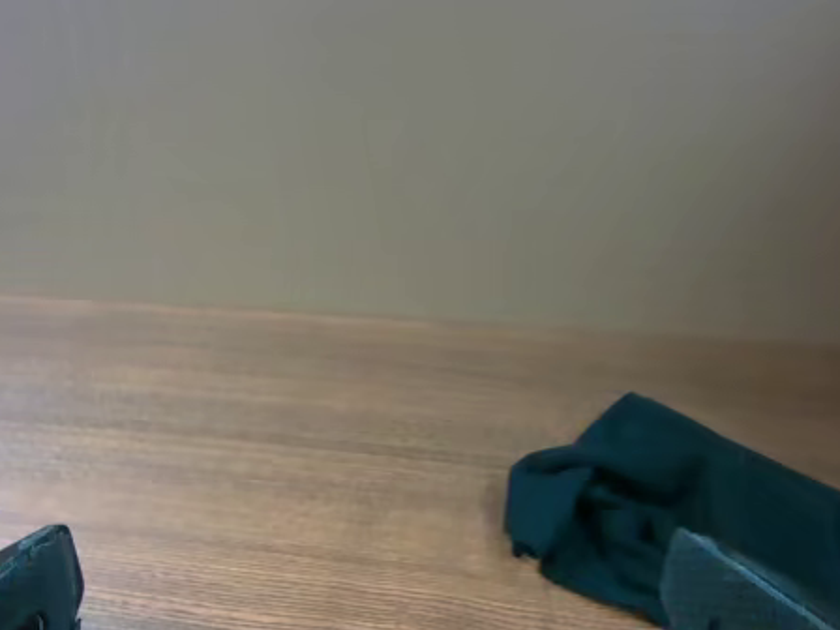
(1) How far does the black garment located at (651, 477) sit from the gripper fingertips? (in metres)
Solution: Around 0.290 meters
